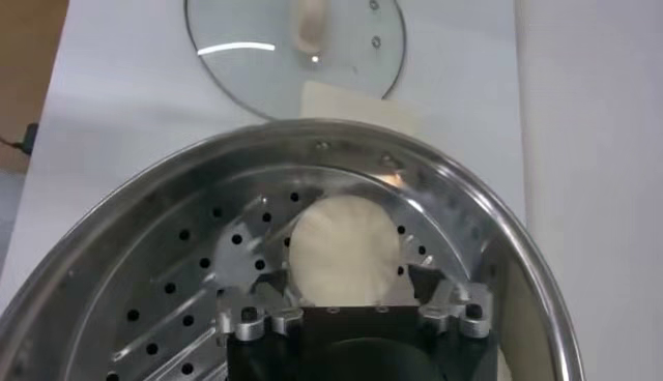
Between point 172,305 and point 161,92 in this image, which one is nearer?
point 172,305

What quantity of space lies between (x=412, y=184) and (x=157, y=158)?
27.8cm

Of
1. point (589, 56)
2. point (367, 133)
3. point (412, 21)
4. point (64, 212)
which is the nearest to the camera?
point (367, 133)

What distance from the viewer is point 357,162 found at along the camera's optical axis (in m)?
0.244

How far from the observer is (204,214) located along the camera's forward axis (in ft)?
0.784

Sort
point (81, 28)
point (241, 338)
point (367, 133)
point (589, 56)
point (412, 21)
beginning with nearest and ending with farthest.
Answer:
1. point (241, 338)
2. point (367, 133)
3. point (81, 28)
4. point (412, 21)
5. point (589, 56)

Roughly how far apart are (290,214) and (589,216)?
47.5 cm

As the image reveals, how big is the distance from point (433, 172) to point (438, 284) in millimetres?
84

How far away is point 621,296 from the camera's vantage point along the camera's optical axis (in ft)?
1.591

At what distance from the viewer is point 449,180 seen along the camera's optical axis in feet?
0.778

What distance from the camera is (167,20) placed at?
0.397 metres

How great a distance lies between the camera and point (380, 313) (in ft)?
0.509

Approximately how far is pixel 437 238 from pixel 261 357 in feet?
0.535

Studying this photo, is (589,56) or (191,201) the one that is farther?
(589,56)

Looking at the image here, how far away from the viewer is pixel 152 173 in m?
0.209

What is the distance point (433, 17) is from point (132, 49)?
0.406 m

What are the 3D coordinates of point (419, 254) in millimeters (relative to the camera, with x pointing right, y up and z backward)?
(62, -42, -250)

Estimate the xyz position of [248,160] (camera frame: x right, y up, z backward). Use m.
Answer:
(-0.059, 0.025, -0.236)

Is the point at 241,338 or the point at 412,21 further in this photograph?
the point at 412,21

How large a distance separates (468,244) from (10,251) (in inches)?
16.18

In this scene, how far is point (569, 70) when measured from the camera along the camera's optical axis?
1.760 ft

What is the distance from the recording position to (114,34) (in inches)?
14.96

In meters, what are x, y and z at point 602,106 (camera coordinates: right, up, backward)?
(0.427, 0.145, -0.538)
